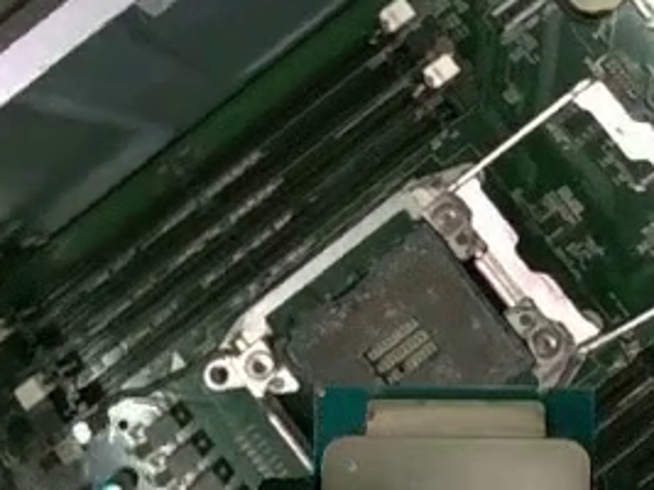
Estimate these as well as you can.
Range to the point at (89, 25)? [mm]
Approximately 145 millimeters.
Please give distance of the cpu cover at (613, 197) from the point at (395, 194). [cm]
It's about 6.5 centimeters.
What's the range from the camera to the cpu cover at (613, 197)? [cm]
Close to 28.6 centimeters.
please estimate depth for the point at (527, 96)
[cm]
About 28.6 centimeters.
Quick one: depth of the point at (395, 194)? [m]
The camera is 0.289 meters from the point at (395, 194).
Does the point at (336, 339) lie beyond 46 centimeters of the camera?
nope
